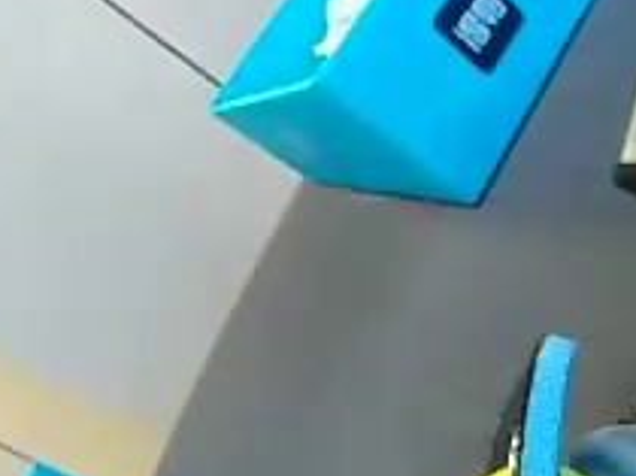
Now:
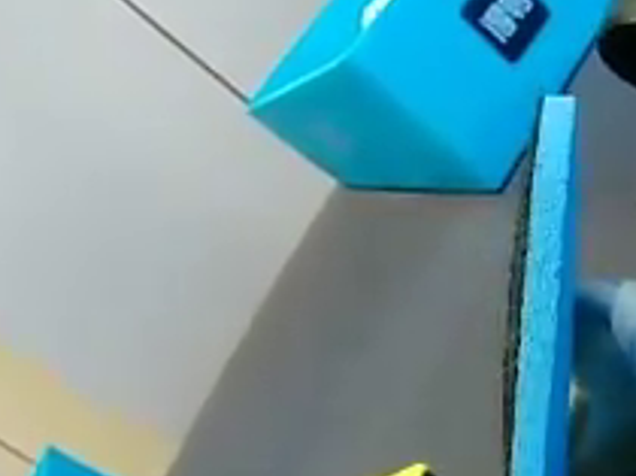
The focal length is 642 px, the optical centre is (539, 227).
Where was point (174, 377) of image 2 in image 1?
[146, 360]
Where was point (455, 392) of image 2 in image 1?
[444, 420]
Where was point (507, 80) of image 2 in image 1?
[482, 90]
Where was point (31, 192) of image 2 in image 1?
out of view
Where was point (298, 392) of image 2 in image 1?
[281, 404]
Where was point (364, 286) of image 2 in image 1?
[342, 295]
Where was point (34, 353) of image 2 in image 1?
[7, 346]
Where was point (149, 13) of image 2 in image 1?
out of view
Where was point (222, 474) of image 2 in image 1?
out of view
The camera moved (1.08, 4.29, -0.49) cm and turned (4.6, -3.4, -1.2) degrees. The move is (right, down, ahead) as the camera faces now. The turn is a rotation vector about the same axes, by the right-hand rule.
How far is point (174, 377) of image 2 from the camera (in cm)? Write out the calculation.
Match in image 1: (146, 360)
Lens distortion: too large to triangulate
Estimated depth: about 134.5 cm
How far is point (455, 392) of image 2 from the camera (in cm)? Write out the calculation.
Match in image 1: (444, 420)
Lens distortion: too large to triangulate
Estimated depth: about 33.9 cm
